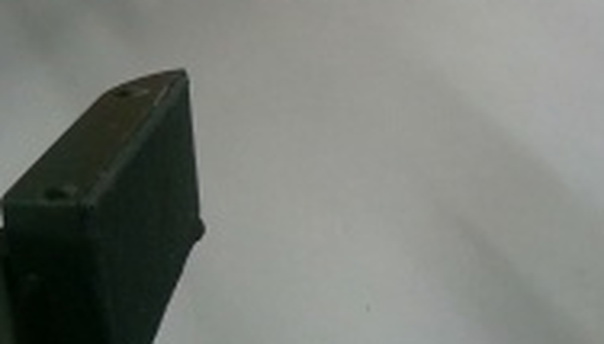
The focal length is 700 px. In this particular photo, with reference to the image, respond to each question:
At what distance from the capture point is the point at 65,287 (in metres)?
0.075

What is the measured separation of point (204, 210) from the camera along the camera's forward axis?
20.0 cm

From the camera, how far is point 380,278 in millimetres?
171

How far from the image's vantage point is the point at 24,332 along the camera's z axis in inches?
2.85

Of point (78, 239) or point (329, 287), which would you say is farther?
point (329, 287)

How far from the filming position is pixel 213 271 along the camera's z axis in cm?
18.9

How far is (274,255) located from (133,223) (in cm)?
10.4

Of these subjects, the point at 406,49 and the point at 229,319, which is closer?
the point at 229,319

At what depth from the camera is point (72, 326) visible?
77 mm

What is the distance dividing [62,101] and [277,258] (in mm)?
105

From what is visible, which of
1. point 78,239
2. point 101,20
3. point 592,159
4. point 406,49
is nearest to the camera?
point 78,239

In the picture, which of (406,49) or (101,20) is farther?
(101,20)

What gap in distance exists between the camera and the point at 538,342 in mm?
150

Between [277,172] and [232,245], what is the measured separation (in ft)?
0.078

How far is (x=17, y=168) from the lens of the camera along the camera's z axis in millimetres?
234

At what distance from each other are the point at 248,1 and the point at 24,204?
17.3 cm

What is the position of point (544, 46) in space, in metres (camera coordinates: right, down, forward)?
(0.067, -0.034, 0.186)

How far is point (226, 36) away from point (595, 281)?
5.43 inches

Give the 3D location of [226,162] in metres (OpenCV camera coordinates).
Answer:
(-0.021, -0.003, 0.205)

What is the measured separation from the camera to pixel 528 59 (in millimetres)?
186

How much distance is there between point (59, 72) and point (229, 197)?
0.093 meters

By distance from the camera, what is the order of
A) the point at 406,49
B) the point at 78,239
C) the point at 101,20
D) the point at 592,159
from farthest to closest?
the point at 101,20 > the point at 406,49 > the point at 592,159 > the point at 78,239

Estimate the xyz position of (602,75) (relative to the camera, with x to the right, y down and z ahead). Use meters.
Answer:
(0.079, -0.025, 0.175)
